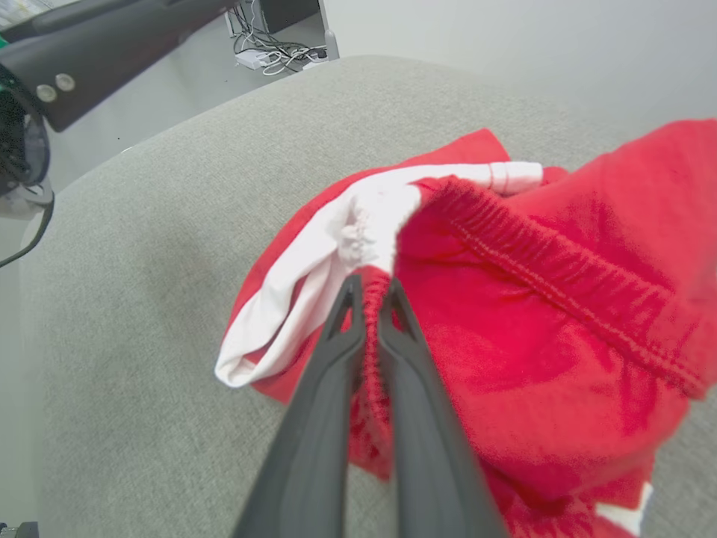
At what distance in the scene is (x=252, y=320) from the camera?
0.522 ft

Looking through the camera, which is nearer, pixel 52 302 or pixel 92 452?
pixel 92 452

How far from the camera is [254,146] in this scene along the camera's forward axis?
34.2cm

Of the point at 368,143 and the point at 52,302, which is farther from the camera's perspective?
the point at 368,143

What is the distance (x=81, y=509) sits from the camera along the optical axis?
159 millimetres

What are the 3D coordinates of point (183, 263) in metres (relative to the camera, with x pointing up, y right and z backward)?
(0.004, -0.117, -0.249)

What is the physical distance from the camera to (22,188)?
0.406 feet

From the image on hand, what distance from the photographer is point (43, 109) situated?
0.376 ft

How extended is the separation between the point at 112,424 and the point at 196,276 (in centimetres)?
9.2

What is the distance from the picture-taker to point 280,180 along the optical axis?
0.294 metres

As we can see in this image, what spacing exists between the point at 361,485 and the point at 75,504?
0.423 ft

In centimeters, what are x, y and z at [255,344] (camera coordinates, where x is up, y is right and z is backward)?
(-3.2, -4.4, -15.8)

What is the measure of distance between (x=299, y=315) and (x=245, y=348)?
0.029 m

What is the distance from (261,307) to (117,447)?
102mm

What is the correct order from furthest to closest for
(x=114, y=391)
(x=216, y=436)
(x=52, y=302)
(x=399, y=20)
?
(x=399, y=20) → (x=52, y=302) → (x=114, y=391) → (x=216, y=436)

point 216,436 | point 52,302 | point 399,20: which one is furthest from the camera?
point 399,20

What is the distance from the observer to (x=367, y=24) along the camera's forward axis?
86.5 centimetres

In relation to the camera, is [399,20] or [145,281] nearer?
[145,281]

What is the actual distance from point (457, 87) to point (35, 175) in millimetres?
384

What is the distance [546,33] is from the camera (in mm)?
557

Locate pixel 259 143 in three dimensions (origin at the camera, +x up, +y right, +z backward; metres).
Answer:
(0.118, -0.093, -0.345)

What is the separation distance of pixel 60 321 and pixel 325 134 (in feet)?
0.809

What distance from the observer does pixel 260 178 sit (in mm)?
300
